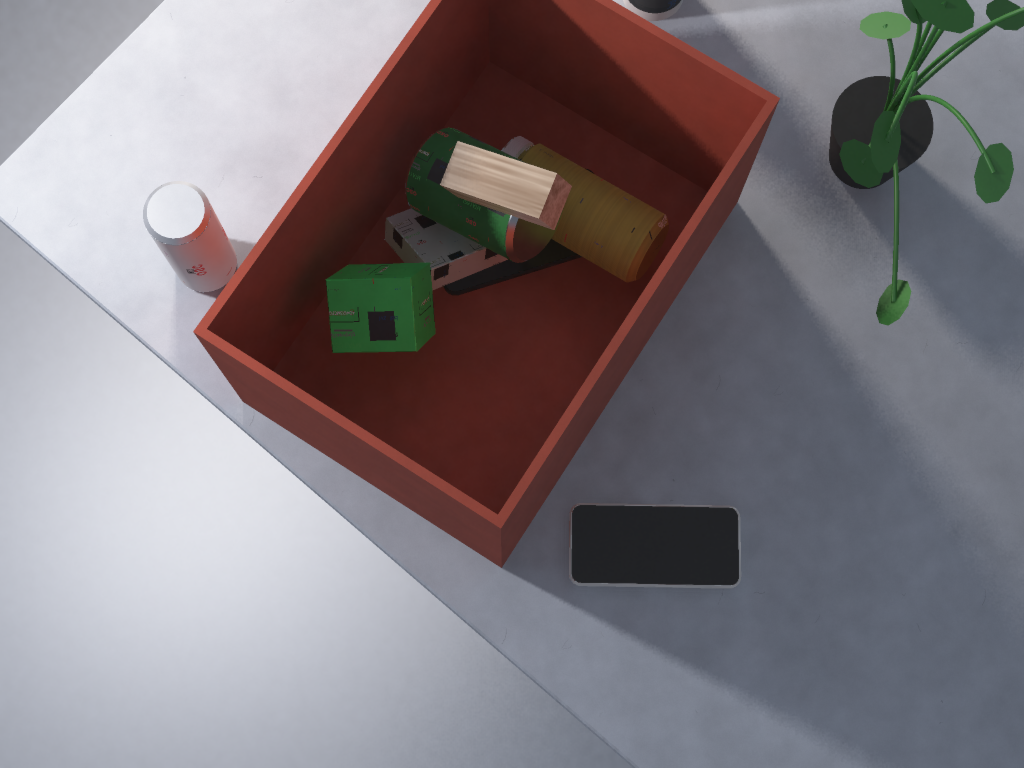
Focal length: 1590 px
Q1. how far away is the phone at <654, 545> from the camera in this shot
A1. 1.30 m

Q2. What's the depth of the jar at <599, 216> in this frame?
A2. 1.28 m

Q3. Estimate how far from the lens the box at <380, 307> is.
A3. 1.23 m

